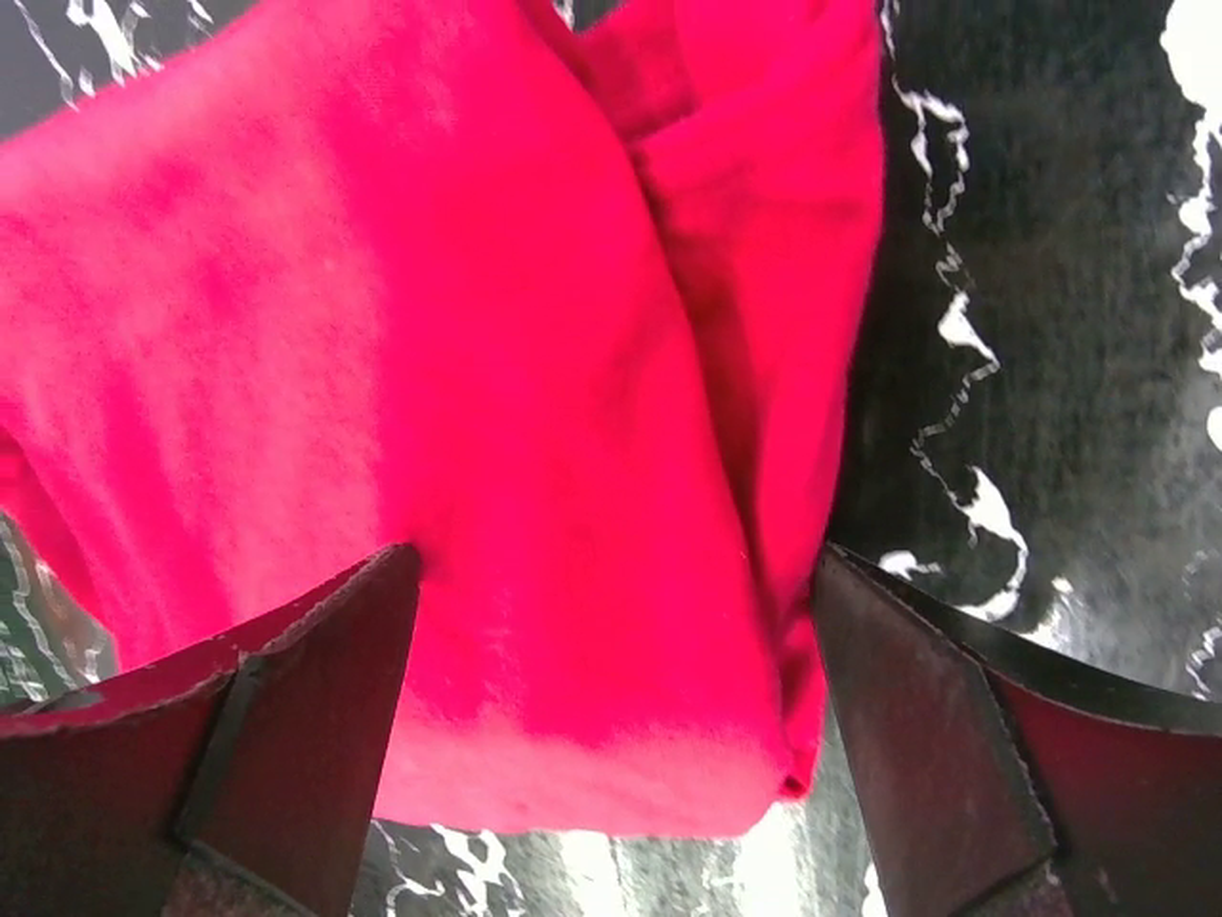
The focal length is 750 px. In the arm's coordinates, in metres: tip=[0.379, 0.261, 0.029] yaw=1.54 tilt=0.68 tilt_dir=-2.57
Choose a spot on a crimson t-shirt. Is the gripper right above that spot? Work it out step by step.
Crimson t-shirt: at (380, 381)
Spot straight below the gripper: (609, 564)
Gap right in the image ≈ -0.041 m
Gap up in the image ≈ 0.037 m
Image right, in the arm's axes = (cos(yaw), sin(yaw)) = (cos(1.54), sin(1.54)) = (0.031, 1.000)
Image up, in the arm's axes = (-sin(yaw), cos(yaw)) = (-1.000, 0.031)
Move = gap right × image right + gap up × image up = -0.041 × (0.031, 1.000) + 0.037 × (-1.000, 0.031) = (-0.038, -0.040) m
Goal = tip + move = (0.379, 0.261) + (-0.038, -0.040) = (0.341, 0.221) m
Distance to move = √((-0.038)² + (-0.040)²) = 0.055 m
Lined up (within 0.02 m)? 0.055 ≥ 0.02, so no
